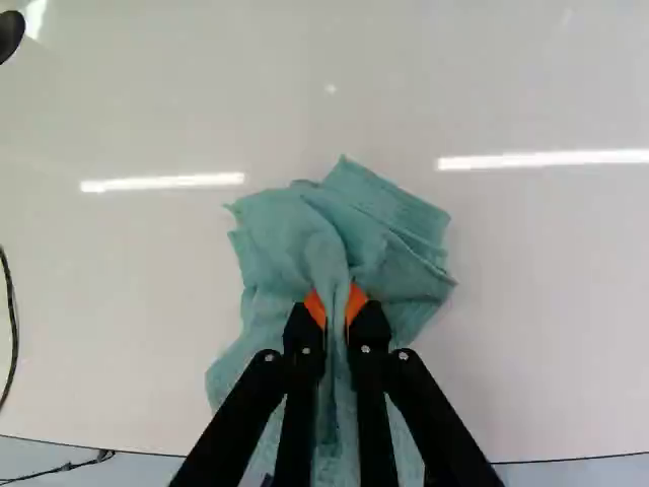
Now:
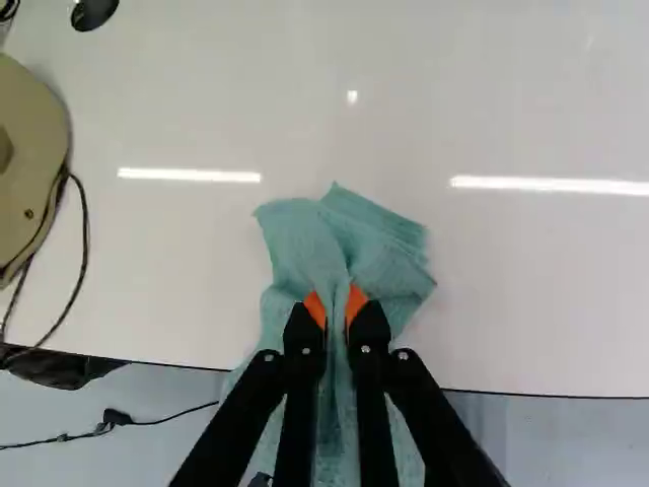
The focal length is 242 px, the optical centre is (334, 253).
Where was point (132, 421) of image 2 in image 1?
hidden
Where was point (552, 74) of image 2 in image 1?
[522, 77]
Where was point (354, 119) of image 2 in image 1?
[292, 152]
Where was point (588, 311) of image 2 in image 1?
[572, 368]
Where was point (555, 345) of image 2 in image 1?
[535, 410]
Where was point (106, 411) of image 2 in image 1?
hidden
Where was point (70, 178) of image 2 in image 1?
out of view
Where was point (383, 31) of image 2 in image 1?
[319, 39]
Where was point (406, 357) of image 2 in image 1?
on the gripper
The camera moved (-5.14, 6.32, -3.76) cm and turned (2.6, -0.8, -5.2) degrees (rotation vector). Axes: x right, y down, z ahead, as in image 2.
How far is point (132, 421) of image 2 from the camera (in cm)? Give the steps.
Match in image 1: hidden, so can't triangulate
Estimated depth ~ 104.1 cm
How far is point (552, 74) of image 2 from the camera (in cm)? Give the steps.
Match in image 1: (522, 77)
Lens distortion: too large to triangulate
Estimated depth ~ 25.8 cm
